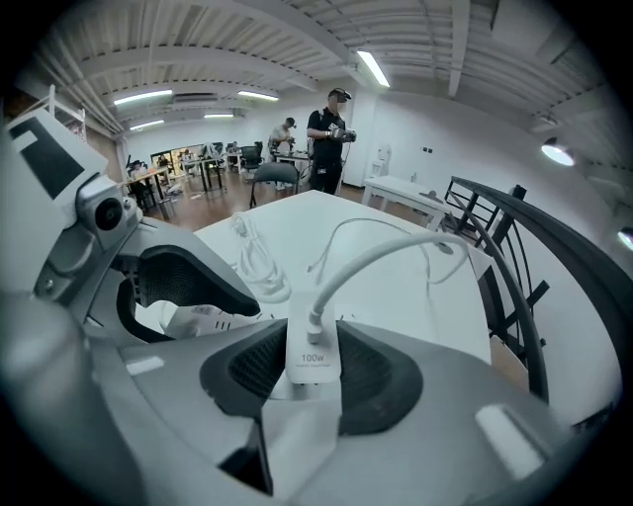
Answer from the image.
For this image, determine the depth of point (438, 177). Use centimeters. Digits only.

245.9

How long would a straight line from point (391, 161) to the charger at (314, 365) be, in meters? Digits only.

4.024

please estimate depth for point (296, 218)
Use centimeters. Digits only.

37.8

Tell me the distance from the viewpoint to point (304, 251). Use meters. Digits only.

0.277

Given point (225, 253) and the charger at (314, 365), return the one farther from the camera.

point (225, 253)

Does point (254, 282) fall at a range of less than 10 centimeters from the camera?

no

